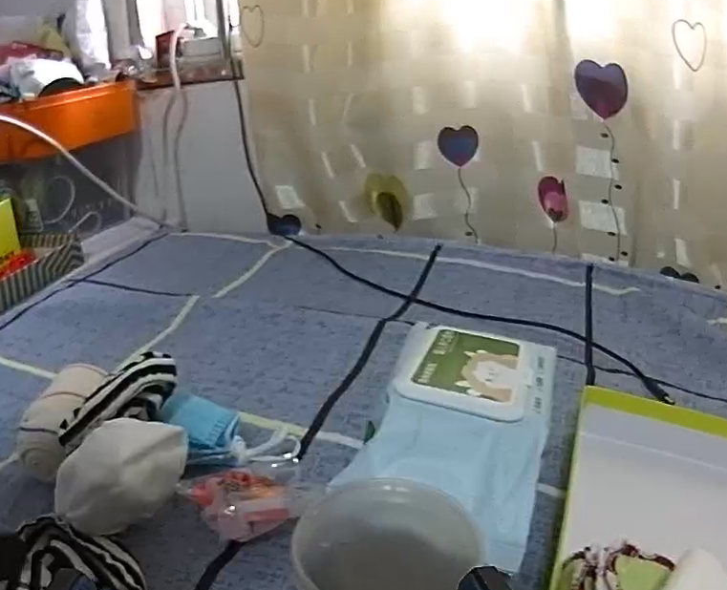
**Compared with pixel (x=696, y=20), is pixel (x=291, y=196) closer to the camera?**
No.

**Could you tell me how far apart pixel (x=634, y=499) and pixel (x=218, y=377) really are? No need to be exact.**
About 29 centimetres, straight-line.

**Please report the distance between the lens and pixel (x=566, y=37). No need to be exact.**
Approximately 58 centimetres.

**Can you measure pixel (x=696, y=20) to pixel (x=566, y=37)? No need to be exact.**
It's about 15 centimetres.

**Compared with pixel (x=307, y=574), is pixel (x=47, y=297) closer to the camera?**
No.

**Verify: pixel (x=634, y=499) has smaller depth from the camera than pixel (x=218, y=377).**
Yes.

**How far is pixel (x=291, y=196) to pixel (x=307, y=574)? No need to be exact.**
My estimate is 59 centimetres.

